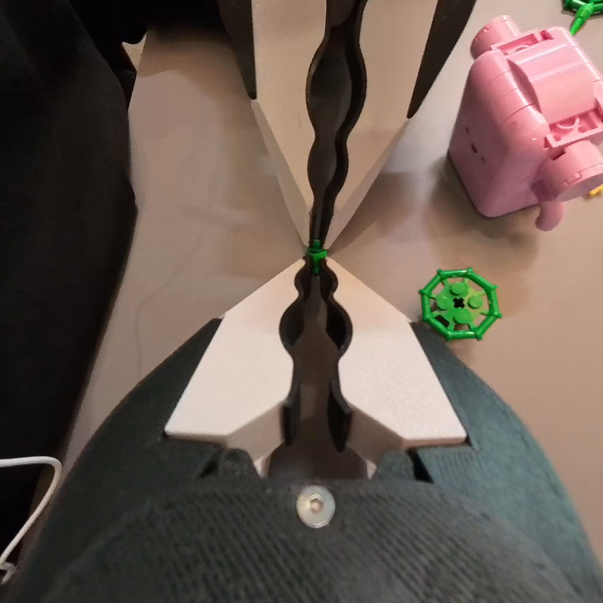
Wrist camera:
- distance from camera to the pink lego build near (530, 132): 9.5 cm
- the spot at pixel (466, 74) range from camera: 15.9 cm
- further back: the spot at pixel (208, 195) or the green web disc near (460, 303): the spot at pixel (208, 195)
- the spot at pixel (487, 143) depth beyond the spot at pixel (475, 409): 4.5 cm
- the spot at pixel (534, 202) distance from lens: 13.0 cm
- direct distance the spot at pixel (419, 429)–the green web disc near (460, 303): 7.0 cm
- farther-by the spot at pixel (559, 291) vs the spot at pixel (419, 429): 6.1 cm
